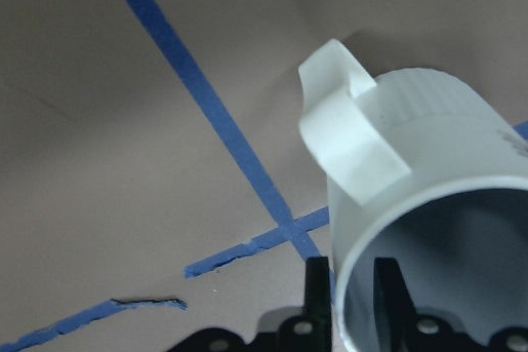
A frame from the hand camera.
Lining my fingers up with the cup located at (437, 188) takes a sideways move of 19 mm to the right.
The up/down offset of the cup located at (437, 188) from the tool axis, in the end effector's frame, is 44 mm up.
